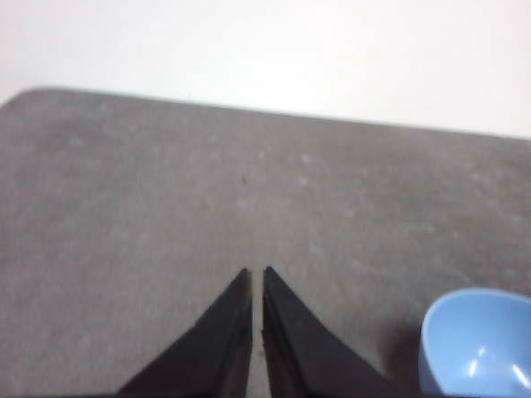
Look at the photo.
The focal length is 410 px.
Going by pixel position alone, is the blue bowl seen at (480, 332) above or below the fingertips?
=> Below.
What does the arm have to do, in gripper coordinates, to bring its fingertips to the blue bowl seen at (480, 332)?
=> 152mm right; 125mm down; 124mm forward.
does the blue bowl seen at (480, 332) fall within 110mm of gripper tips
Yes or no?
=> No.
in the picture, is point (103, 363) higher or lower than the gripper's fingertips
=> Lower.
